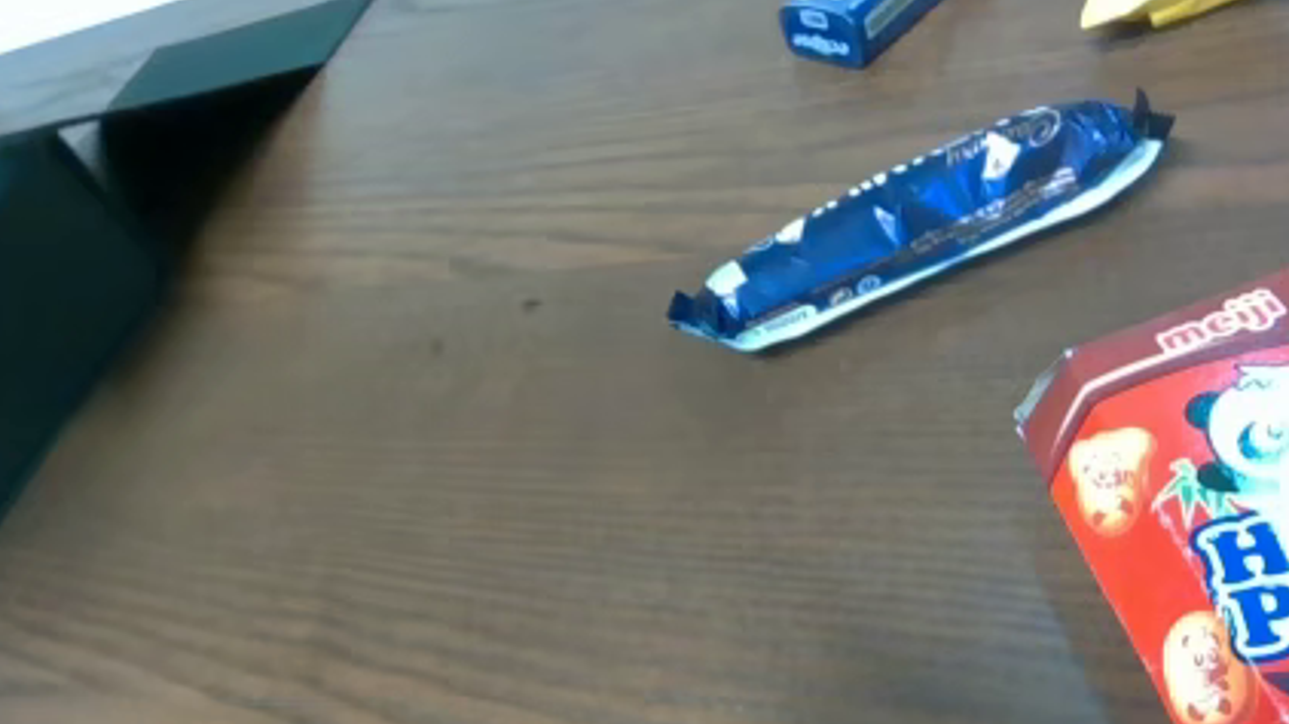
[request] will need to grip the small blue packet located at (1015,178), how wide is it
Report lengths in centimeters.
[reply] approximately 3.3 centimeters
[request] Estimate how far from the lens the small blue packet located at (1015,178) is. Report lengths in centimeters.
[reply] approximately 27.5 centimeters
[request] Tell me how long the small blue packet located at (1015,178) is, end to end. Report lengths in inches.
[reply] approximately 5.8 inches
